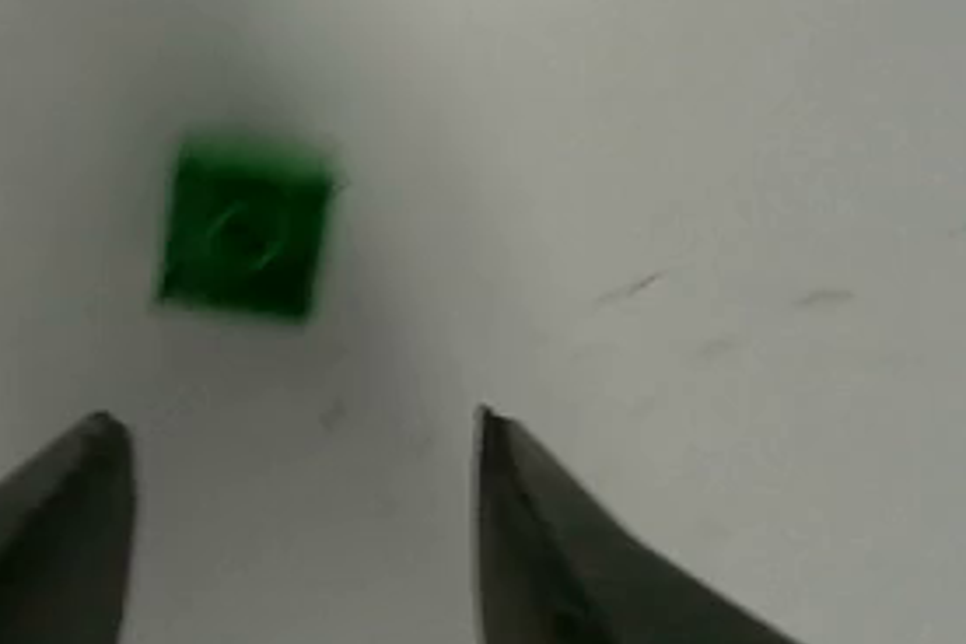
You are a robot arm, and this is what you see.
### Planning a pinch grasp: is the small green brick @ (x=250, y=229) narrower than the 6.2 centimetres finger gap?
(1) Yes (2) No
1

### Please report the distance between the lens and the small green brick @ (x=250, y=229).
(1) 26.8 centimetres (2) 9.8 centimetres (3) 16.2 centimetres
1

